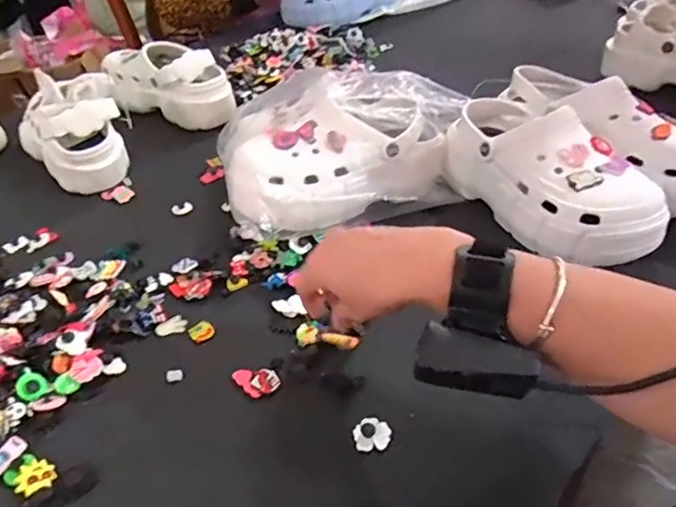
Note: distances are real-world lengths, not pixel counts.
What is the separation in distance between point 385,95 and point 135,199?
1.116ft

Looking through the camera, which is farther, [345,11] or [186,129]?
[345,11]

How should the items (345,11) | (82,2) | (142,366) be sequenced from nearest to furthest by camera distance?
(142,366) → (345,11) → (82,2)

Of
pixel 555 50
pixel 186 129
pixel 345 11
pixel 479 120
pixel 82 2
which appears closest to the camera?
pixel 479 120

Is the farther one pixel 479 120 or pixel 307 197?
pixel 479 120

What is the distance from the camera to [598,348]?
35.3 centimetres

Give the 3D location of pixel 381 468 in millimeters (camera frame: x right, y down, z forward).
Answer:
(36, 179, 469)

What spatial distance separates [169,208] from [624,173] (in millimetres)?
500

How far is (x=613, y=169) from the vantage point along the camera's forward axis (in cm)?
54.8

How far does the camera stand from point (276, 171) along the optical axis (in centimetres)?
59.0

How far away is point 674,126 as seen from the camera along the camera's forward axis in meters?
0.596

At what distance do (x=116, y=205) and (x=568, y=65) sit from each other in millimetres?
1046

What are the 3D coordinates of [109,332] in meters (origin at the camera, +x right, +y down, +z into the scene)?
(-0.217, 0.075, 0.518)

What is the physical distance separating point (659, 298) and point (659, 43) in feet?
1.921

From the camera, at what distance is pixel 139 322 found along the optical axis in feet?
1.735

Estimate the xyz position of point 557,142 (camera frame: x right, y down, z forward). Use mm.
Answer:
(213, -108, 560)

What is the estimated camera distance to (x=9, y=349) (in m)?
0.493

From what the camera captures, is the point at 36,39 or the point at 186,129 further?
the point at 36,39

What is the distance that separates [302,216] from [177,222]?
0.172 meters

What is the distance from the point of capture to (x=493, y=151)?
0.595m

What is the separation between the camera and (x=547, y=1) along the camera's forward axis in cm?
123.6

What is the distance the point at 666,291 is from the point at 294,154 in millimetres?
373

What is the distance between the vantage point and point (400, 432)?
473 millimetres
